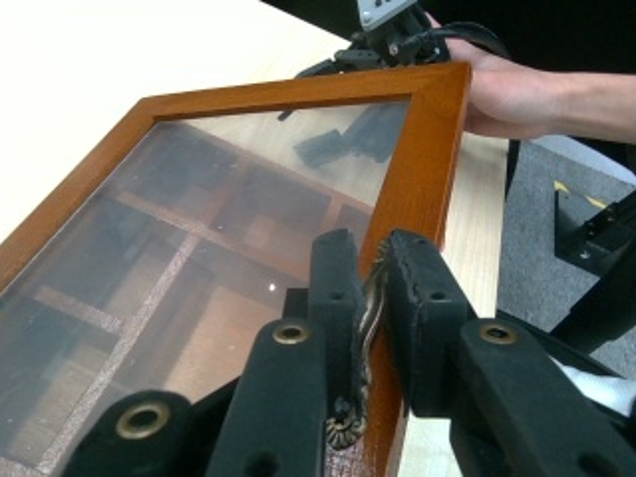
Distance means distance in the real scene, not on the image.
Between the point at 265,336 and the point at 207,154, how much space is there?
0.20 meters

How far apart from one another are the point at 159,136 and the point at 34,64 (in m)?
0.15

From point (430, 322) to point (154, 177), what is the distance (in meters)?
0.21

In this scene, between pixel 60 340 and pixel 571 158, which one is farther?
pixel 571 158

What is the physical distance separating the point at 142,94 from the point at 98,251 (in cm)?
18.4

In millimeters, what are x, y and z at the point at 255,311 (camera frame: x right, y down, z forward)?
(-26, 30, 179)

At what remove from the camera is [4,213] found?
0.877 ft

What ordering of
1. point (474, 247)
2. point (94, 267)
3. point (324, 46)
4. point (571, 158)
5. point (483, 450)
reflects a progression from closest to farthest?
point (483, 450), point (94, 267), point (474, 247), point (324, 46), point (571, 158)

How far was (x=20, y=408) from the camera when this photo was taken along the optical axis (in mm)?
172

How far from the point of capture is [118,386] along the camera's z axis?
174 mm

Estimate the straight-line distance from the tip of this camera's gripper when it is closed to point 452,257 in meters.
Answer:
0.25

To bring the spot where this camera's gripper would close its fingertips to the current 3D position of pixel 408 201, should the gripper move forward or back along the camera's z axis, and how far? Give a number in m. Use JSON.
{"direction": "forward", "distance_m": 0.052}

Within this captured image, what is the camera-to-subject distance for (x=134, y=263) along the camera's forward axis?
20.8 cm

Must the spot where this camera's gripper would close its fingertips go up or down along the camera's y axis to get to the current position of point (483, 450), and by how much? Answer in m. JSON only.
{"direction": "down", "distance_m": 0.026}

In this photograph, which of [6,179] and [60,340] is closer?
[60,340]

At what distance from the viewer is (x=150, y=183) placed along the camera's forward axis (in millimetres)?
242

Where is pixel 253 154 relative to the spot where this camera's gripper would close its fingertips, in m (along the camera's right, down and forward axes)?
(-0.047, -0.054, 0.124)

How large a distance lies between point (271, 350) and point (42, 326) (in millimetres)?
171

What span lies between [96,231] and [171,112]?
0.313 ft

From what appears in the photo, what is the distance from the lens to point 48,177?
28.8 centimetres

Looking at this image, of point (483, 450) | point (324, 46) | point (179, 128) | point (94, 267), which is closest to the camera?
point (483, 450)

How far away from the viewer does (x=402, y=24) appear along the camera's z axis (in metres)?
0.28

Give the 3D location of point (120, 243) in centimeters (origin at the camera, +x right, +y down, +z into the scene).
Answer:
(-9.9, 0.3, 21.8)

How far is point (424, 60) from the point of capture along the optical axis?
29.9cm

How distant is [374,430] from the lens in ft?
0.29

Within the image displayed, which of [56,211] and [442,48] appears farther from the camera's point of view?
[442,48]

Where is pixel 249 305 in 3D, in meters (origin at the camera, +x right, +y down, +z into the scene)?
(-0.029, 0.028, 0.181)
